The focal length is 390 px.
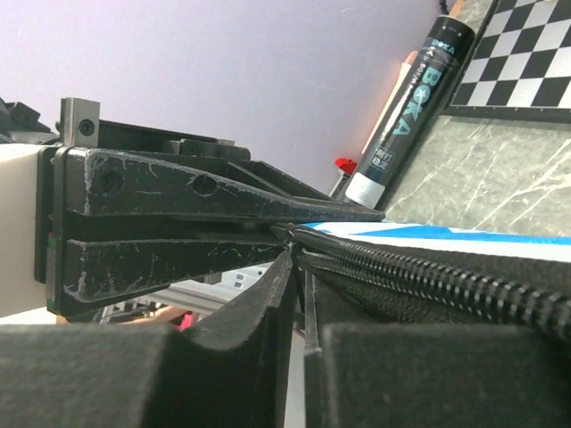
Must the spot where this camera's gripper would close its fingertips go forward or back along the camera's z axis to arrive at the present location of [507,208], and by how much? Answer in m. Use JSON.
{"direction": "forward", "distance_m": 0.277}

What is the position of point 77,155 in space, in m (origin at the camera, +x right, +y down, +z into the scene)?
(-0.067, -0.019, 0.130)

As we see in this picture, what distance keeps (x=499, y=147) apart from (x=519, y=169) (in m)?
0.051

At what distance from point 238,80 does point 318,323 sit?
0.668 metres

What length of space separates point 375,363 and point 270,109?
720 millimetres

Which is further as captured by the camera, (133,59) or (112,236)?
(133,59)

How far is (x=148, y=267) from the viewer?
0.486ft

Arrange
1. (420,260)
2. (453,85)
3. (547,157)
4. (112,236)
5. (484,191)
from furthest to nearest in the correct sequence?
(453,85)
(484,191)
(547,157)
(112,236)
(420,260)

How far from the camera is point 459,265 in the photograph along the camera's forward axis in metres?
0.066

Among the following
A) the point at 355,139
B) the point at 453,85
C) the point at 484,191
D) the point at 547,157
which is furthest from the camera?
the point at 355,139

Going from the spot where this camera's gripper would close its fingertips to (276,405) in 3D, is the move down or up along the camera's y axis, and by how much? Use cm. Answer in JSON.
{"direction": "down", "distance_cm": 2.2}

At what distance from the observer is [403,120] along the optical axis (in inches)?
23.60

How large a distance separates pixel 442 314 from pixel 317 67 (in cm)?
69.5

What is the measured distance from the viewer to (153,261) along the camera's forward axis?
14.9cm

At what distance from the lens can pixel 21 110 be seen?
24.6 cm

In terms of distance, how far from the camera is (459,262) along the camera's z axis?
0.067 meters

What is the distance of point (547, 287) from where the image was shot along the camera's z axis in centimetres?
5.1

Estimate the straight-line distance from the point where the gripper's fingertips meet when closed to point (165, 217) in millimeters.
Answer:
54

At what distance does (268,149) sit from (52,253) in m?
0.628

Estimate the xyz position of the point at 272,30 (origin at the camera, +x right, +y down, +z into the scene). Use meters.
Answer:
(-0.021, -0.314, 0.662)

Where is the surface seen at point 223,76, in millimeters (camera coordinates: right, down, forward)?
(-107, -240, 681)

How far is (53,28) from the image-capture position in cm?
61.2

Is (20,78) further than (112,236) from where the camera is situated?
Yes

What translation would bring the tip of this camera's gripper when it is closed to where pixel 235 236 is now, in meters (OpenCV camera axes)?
(-0.026, -0.009, 0.012)

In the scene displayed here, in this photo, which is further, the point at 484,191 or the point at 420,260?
the point at 484,191

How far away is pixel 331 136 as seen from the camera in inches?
30.10

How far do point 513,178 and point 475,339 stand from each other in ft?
1.554
